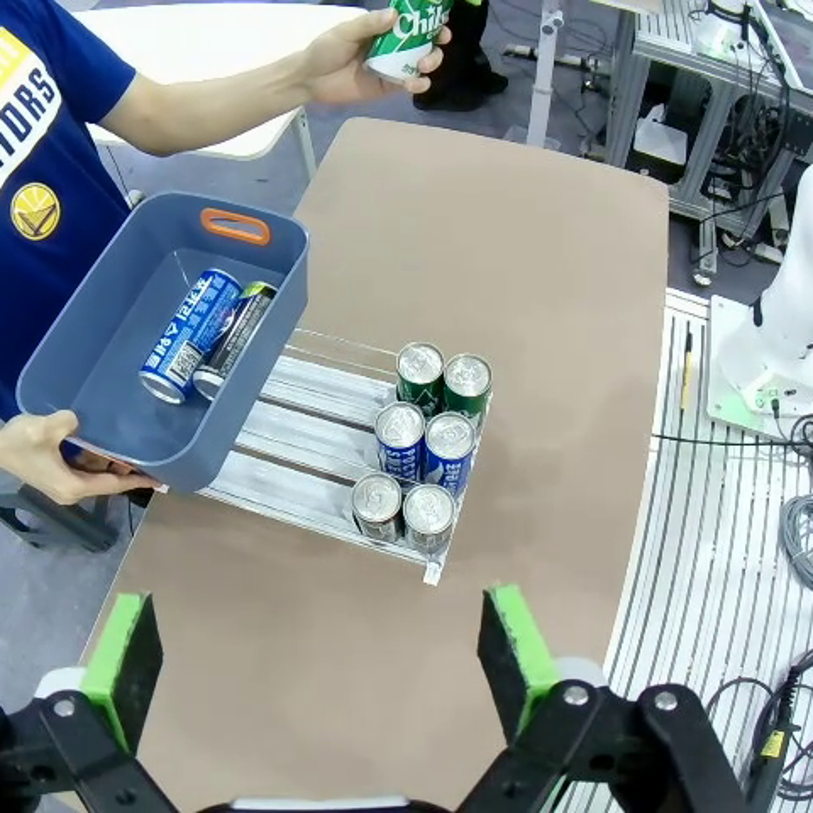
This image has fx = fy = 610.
Report the depth value at the blue can at 188,339. (Unit: centimetres)
=> ~55.4 cm
Would the blue can at 188,339 make it through a 2 cm-wide passage?
=> no
The blue can at 188,339 — real length? (Unit: centimetres)
=> ~13.6 cm
farther from camera: the dark can at 256,300 or the grey stool at 68,525?
=> the grey stool
